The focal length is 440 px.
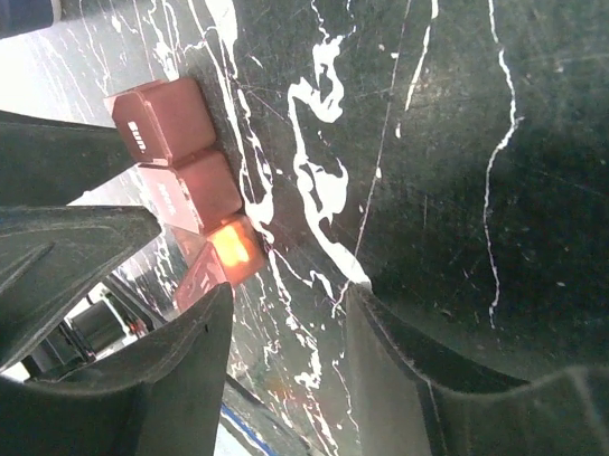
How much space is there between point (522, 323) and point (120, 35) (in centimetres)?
18.6

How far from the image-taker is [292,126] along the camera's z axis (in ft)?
0.43

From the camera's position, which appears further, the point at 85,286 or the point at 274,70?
the point at 85,286

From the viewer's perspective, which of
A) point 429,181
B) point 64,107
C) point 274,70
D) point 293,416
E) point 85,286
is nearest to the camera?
point 429,181

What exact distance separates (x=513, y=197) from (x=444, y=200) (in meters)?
0.02

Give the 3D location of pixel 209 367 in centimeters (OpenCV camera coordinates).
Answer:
(-2.3, 3.4, 10.6)

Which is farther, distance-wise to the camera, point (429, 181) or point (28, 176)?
point (28, 176)

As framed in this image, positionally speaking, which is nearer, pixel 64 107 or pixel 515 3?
pixel 515 3

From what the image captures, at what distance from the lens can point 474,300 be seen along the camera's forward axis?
4.45 inches

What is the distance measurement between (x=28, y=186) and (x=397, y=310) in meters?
0.16

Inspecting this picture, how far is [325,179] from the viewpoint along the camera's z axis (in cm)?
13.3

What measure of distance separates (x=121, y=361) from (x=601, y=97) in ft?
0.31

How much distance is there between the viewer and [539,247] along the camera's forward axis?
9.2 centimetres

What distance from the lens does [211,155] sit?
0.17 metres

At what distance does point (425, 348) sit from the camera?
90 millimetres

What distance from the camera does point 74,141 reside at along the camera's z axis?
0.18 meters

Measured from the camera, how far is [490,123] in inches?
3.41

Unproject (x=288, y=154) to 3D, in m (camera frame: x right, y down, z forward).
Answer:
(-0.005, -0.023, 0.141)

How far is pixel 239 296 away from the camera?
24.0cm

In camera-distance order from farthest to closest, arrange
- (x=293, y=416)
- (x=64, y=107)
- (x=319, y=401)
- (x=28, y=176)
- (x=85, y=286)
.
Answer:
1. (x=64, y=107)
2. (x=293, y=416)
3. (x=319, y=401)
4. (x=28, y=176)
5. (x=85, y=286)

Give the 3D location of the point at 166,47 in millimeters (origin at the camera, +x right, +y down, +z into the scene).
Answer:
(-52, -67, 163)

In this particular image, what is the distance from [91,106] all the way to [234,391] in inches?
10.35

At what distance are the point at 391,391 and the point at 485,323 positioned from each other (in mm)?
46
